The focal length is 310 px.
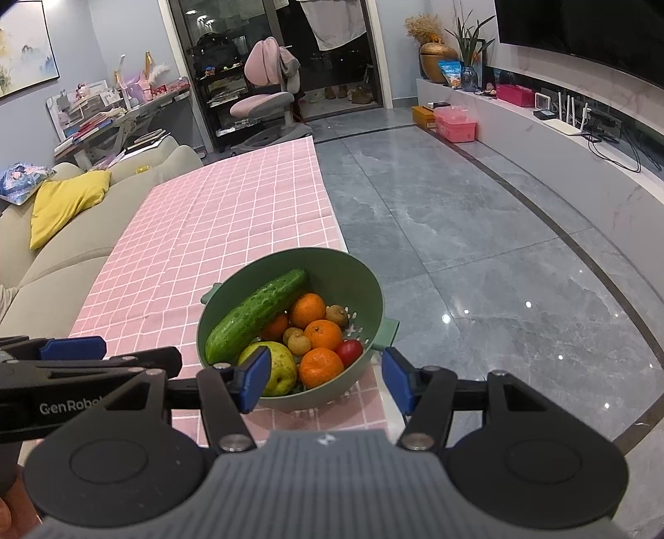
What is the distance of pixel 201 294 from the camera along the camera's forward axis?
0.481 meters

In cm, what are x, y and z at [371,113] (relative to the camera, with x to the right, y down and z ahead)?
(39.6, -153.6, 258.8)

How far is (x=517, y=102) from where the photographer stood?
4.496 ft

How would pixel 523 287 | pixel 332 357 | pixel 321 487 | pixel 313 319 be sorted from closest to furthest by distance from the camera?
pixel 321 487
pixel 332 357
pixel 313 319
pixel 523 287

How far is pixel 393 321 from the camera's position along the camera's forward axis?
10.71 inches

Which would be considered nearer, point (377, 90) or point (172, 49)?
point (172, 49)

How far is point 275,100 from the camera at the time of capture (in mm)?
1906

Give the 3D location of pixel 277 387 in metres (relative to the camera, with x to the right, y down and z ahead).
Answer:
(-0.050, 0.107, 0.290)

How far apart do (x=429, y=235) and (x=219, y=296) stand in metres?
0.957

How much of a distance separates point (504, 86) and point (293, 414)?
2.084 m

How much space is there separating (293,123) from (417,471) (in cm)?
253.1

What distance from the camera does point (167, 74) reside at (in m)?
2.054

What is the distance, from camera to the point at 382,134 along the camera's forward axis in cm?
206.4

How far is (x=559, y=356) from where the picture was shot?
0.658m

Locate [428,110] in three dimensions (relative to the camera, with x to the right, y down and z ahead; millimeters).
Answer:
(749, -1275, 2023)

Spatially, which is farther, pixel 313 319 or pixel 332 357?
pixel 313 319

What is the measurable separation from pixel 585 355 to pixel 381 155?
1552 mm

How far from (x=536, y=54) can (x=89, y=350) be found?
2.089 m

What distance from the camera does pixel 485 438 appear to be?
5.4cm

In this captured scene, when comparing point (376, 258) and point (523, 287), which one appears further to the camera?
point (376, 258)

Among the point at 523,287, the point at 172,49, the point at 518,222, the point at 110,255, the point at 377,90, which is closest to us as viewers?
the point at 110,255

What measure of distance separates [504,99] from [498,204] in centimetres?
89.6

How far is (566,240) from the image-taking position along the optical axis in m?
0.958
